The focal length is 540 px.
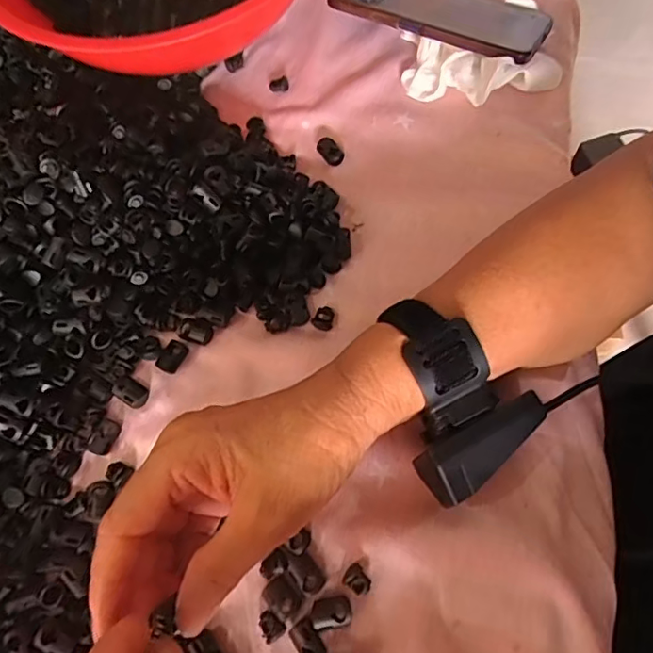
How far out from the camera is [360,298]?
1.132 feet

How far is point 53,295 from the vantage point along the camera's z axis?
32.9 centimetres

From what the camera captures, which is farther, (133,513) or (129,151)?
(129,151)

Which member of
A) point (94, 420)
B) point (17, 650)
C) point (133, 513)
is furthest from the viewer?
point (94, 420)

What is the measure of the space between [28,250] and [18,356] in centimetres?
6.3

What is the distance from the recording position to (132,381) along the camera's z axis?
33.8 centimetres

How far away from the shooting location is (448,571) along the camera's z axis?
28.7cm

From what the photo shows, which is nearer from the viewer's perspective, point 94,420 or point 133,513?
point 133,513

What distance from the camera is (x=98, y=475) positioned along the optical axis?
323mm

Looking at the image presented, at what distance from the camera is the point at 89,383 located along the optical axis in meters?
0.335

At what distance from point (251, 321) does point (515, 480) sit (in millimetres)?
179

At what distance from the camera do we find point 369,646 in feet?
0.926

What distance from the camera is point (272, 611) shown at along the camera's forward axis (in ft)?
0.941

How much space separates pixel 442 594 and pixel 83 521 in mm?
198

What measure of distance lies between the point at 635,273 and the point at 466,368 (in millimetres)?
111

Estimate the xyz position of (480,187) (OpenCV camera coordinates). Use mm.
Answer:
(104, -95, 359)

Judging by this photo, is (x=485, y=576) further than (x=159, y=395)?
No

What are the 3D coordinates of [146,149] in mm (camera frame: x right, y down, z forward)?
(-116, -115, 349)

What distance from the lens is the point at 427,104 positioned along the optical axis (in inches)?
15.28

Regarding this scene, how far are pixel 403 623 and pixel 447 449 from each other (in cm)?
9.3

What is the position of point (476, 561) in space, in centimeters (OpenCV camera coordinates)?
(7.8, 12.1, 28.6)

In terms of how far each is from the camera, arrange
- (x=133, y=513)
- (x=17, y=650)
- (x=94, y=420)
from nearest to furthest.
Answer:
(x=133, y=513), (x=17, y=650), (x=94, y=420)

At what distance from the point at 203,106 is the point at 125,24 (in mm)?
73
